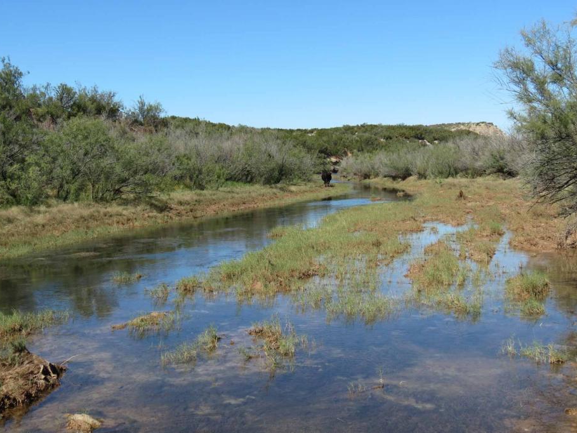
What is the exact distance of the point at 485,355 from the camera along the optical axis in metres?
8.92

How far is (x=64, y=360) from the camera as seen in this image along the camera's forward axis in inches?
363

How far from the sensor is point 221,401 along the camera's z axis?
24.6 feet

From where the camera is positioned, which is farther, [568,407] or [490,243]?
[490,243]

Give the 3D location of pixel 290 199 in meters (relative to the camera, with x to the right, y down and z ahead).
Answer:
(0.17, -1.62, 48.33)

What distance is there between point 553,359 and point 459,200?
29667 mm

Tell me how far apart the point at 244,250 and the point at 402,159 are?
54.8m

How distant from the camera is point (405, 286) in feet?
45.5

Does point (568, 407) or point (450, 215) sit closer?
point (568, 407)

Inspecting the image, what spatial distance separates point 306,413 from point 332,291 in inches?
253

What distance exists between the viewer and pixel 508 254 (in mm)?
17681

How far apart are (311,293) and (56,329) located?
19.5ft

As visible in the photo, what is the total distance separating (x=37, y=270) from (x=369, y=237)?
1231 centimetres

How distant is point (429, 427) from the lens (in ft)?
21.7

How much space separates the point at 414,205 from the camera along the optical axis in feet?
116

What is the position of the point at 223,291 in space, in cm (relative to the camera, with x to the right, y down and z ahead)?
(-175, 201, 1402)

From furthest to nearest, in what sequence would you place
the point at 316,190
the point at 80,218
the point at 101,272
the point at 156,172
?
the point at 316,190
the point at 156,172
the point at 80,218
the point at 101,272

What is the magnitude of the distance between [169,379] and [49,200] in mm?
22210

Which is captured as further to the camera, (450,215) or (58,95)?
(58,95)

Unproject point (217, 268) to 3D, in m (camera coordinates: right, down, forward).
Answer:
(-2.24, 1.65, 16.37)

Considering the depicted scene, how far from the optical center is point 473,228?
23.0 m

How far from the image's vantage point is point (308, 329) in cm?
1064

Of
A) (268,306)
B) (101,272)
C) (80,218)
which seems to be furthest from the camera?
(80,218)
